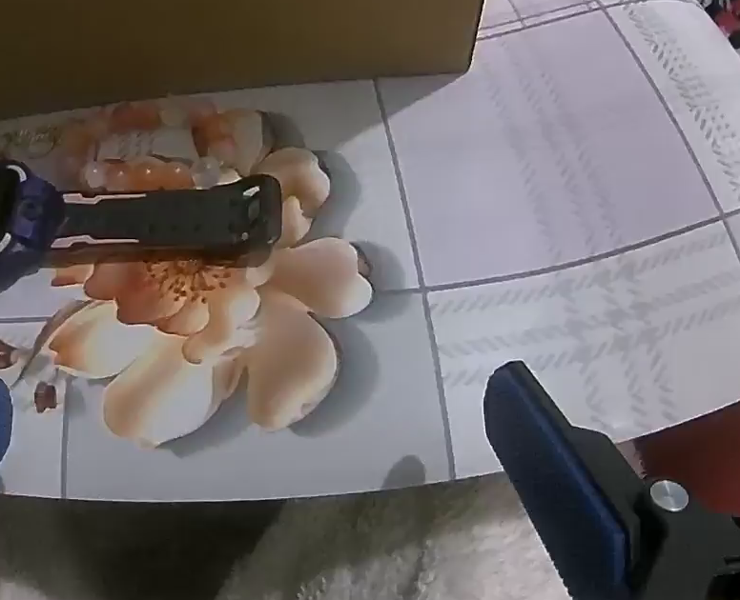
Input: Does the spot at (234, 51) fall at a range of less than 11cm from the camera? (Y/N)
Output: N.
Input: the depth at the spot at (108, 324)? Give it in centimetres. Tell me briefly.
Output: Measured from the camera, the spot at (108, 324) is 15.3cm away.
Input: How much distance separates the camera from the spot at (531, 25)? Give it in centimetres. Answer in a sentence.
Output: As far as I can tell, the spot at (531, 25) is 20.5cm from the camera.
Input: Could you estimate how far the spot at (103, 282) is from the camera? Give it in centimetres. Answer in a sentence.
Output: The spot at (103, 282) has a depth from the camera of 15.9cm.
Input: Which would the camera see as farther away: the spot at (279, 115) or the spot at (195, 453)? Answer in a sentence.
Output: Given the spot at (279, 115) and the spot at (195, 453), the farther one from the lens is the spot at (279, 115).
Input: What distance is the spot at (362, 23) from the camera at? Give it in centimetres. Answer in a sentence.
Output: The distance between the lens and the spot at (362, 23) is 17.3cm.
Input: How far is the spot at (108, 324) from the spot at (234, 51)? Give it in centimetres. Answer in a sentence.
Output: The distance separating the spot at (108, 324) and the spot at (234, 51) is roughly 9.7cm.
